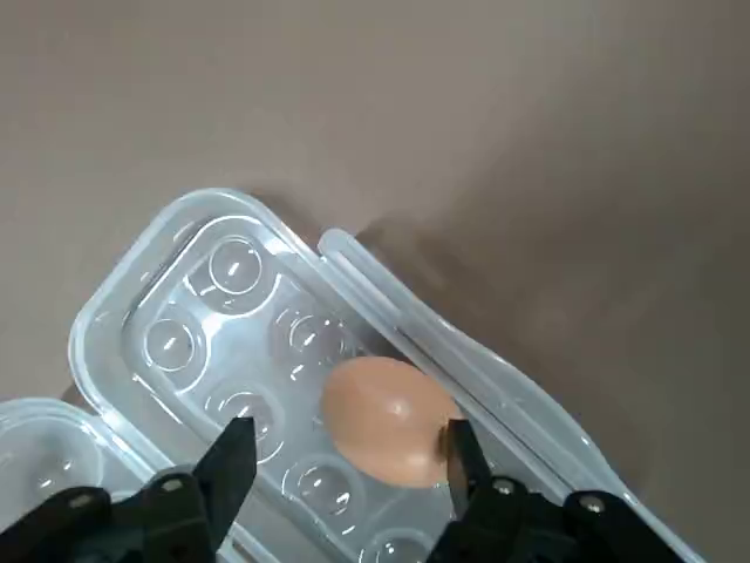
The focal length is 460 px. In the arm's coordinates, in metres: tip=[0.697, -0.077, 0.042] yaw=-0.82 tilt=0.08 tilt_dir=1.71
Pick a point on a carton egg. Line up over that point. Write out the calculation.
Carton egg: pixel (387, 421)
Going straight down, the gripper lands at: (355, 426)
Offset right in the picture ≈ 0.011 m
Offset up in the picture ≈ 0.002 m
Picture right, in the arm's axes = (cos(yaw), sin(yaw)) = (cos(-0.82), sin(-0.82)) = (0.682, -0.731)
Picture up, in the arm's axes = (-sin(yaw), cos(yaw)) = (0.731, 0.682)
Move = offset right × picture right + offset up × picture up = 0.011 × (0.682, -0.731) + 0.002 × (0.731, 0.682) = (0.009, -0.007) m
Target = tip + move = (0.697, -0.077) + (0.009, -0.007) = (0.706, -0.084) m
Distance to move = √(0.009² + (-0.007)²) = 0.011 m
Lined up before the move (within 0.02 m)? 0.011 < 0.02, so yes
